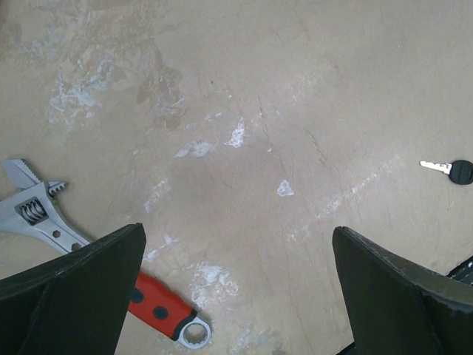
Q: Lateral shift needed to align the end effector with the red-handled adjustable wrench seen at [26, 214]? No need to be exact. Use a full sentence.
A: In the left-right direction, the red-handled adjustable wrench seen at [26, 214] is displaced from the claw by 19 centimetres to the left.
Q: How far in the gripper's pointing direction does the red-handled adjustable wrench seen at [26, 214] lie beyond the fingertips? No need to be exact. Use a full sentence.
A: Along where the gripper points, the separation between its tips and the red-handled adjustable wrench seen at [26, 214] is 8 centimetres.
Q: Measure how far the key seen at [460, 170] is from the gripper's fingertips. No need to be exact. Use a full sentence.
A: The gap from the gripper tips to the key seen at [460, 170] is around 30 centimetres.
